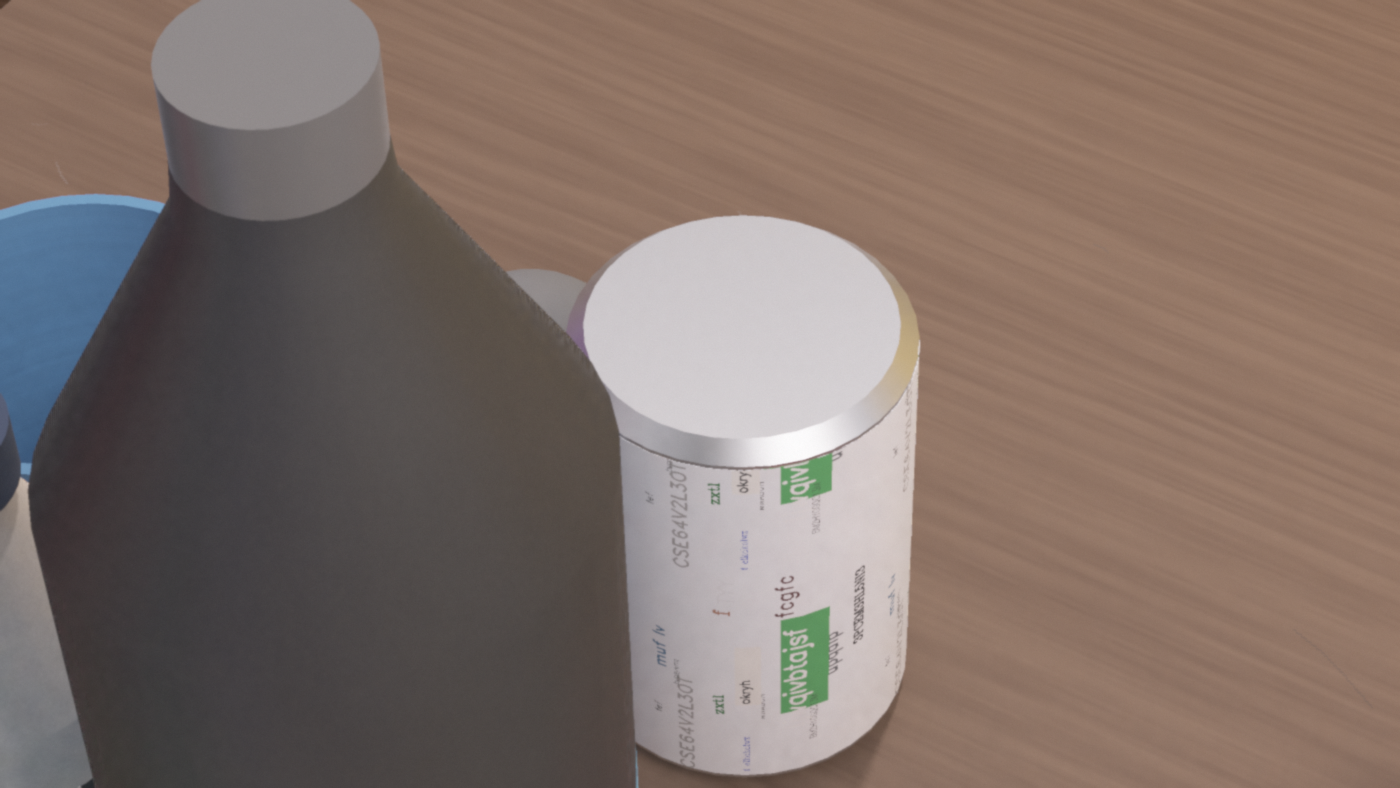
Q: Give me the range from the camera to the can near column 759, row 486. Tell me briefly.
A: 659 mm.
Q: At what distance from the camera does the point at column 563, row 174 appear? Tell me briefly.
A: Close to 875 mm.
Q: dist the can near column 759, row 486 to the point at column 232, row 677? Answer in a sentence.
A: My estimate is 220 mm.
